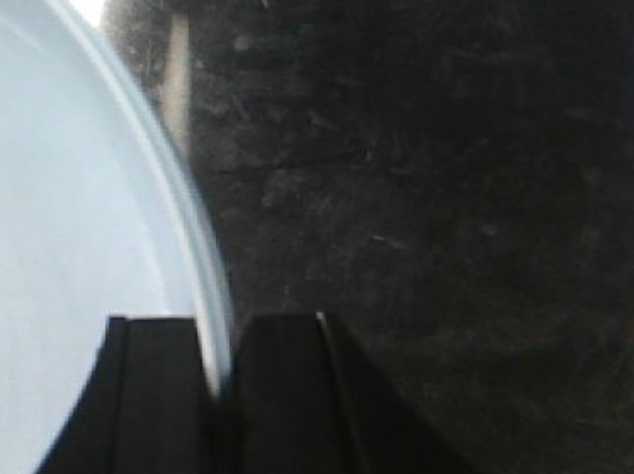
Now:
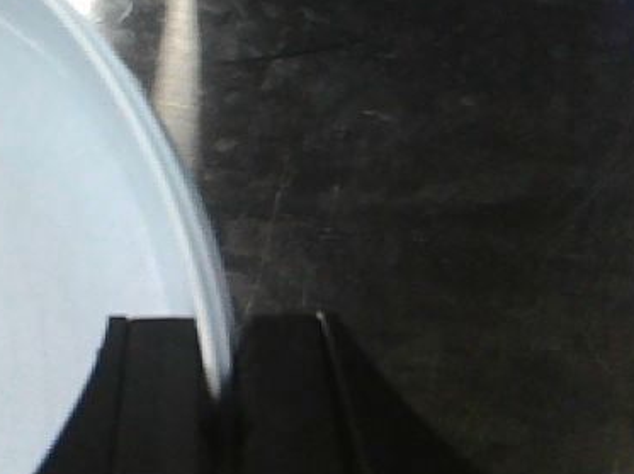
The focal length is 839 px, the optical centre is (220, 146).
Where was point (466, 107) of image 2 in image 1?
[487, 237]
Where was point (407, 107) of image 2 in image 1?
[421, 234]
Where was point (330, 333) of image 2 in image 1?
on the gripper
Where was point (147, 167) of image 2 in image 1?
moved
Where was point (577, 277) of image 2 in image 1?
[608, 451]
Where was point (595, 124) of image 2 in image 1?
[631, 265]
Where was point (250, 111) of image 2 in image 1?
[249, 229]
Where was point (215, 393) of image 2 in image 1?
on the gripper
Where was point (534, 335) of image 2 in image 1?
out of view
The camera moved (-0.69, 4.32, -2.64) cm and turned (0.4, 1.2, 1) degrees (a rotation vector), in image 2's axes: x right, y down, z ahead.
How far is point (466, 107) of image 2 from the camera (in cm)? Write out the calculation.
In image 1: (487, 237)
Lens distortion: small
Corrected for the turn = (487, 237) rotated by (-0.4, -1.2, -1) degrees = (470, 238)
Disparity in y = 238 - 107 = 131 px
Pixels from centre = 238 - 146 = 92 px
Depth = (focal length * move down - pixels from centre * move ahead) / disparity = (839 * 4.32 - 92 * (-2.64)) / 131 = (3624.48 - (-242.88)) / 131 = 3867.36 / 131 = 29.5 cm
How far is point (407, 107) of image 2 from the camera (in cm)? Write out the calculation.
In image 1: (421, 234)
Lens distortion: small
Corrected for the turn = (421, 234) rotated by (-0.4, -1.2, -1) degrees = (404, 236)
Disparity in y = 236 - 107 = 129 px
Pixels from centre = 236 - 146 = 90 px
Depth = (focal length * move down - pixels from centre * move ahead) / disparity = (839 * 4.32 - 90 * (-2.64)) / 129 = (3624.48 - (-237.6)) / 129 = 3862.08 / 129 = 29.9 cm
